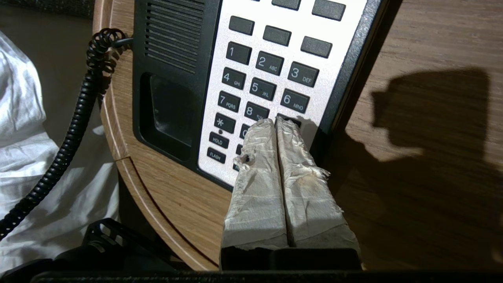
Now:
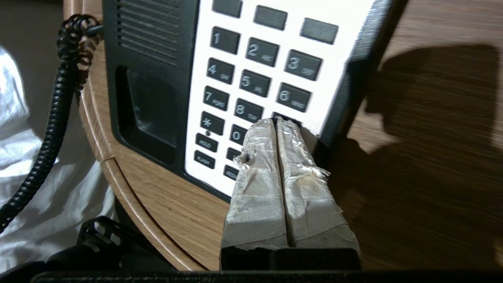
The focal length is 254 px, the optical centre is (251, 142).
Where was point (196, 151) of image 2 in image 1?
[209, 148]
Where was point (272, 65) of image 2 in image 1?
[278, 74]
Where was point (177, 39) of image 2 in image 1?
[198, 51]
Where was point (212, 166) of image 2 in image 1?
[223, 161]
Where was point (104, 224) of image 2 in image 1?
[109, 225]
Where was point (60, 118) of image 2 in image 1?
[81, 120]
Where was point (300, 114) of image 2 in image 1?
[300, 115]
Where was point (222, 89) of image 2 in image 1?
[234, 93]
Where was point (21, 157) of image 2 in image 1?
[36, 158]
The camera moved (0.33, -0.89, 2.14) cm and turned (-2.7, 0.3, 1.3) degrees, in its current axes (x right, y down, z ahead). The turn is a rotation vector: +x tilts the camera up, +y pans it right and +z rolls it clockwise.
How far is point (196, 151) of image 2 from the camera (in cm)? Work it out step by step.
Match in image 1: (209, 148)
Lens distortion: small
With the camera's turn undone = (209, 148) rotated by (2.7, -0.3, -1.3) degrees = (208, 137)
Parallax in y = 137 - 151 = -14 px
Pixels from centre = 137 - 142 = -5 px
Depth = (focal length * move down - pixels from centre * move ahead) / parallax = (254 * (-0.89) - (-5) * 2.14) / (-14) = (-226.06 - (-10.7)) / (-14) = -215.36 / (-14) = 15.4 cm
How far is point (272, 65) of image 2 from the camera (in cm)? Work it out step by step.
Match in image 1: (278, 74)
Lens distortion: small
With the camera's turn undone = (278, 74) rotated by (2.7, -0.3, -1.3) degrees = (275, 60)
Parallax in y = 60 - 65 = -5 px, too small to triangulate
Depth by eye: about 11.4 cm
